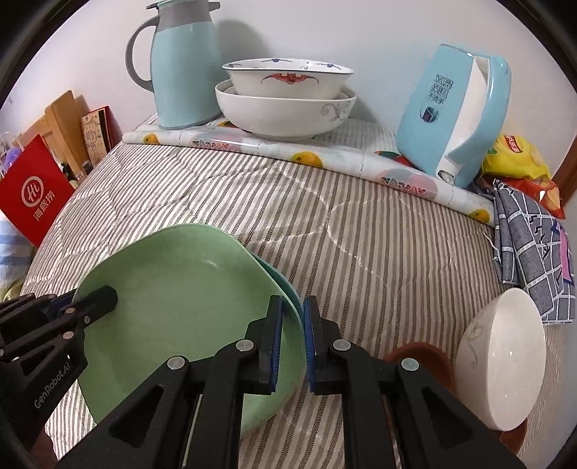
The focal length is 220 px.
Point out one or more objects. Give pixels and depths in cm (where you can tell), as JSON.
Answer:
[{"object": "yellow snack bag", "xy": [519, 155]}, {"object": "fruit-patterned mat", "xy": [325, 152], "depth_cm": 23.8}, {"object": "light blue kettle", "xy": [458, 115], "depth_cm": 17.7}, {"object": "larger plain bowl", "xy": [285, 115], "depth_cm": 21.0}, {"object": "small white bowl", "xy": [505, 364]}, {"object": "blue checked cloth", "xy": [530, 249]}]

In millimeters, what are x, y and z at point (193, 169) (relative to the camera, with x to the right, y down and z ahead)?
(-125, -96, 246)

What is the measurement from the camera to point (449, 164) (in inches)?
8.66

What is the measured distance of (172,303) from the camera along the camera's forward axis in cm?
14.0

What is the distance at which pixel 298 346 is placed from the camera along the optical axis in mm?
111

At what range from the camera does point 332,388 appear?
0.063m

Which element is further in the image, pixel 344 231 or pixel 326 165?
pixel 326 165

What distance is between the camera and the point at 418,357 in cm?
12.4

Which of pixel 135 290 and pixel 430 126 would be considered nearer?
pixel 135 290

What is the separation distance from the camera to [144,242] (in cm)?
13.7

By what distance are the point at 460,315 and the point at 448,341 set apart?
3.2 centimetres

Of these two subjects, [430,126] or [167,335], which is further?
[430,126]

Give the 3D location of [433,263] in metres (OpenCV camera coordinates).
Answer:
(0.143, 0.018, 0.194)

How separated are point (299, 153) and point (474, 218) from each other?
0.252 meters

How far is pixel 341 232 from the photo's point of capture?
0.680ft

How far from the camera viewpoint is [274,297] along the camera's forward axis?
113 millimetres

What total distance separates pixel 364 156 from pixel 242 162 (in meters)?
0.147

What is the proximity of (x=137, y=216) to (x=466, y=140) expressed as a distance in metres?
0.372
